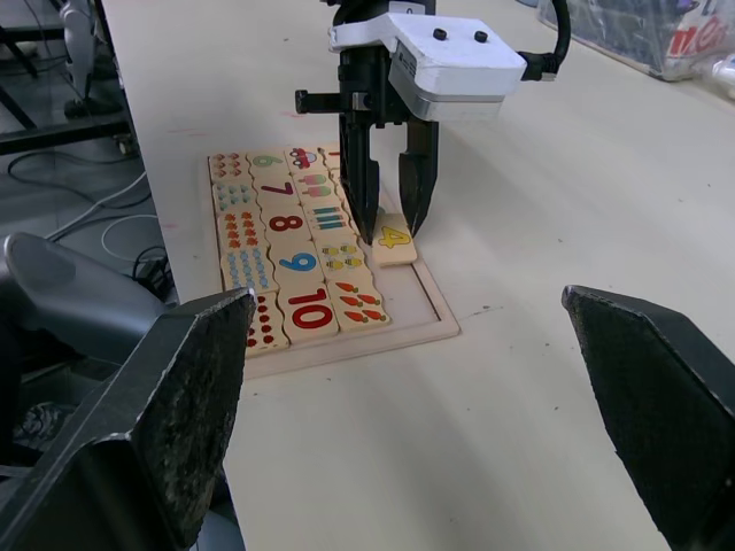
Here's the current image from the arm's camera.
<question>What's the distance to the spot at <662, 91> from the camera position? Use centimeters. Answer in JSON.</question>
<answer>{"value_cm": 50.6}</answer>
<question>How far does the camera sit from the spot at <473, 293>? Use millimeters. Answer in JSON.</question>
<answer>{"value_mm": 265}</answer>
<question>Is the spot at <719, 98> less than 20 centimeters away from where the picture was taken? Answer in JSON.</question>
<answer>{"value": false}</answer>
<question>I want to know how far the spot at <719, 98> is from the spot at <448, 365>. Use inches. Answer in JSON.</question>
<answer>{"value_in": 20.5}</answer>
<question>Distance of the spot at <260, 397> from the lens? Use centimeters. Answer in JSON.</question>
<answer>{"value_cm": 20.8}</answer>
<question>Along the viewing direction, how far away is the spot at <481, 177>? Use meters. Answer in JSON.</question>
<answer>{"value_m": 0.349}</answer>
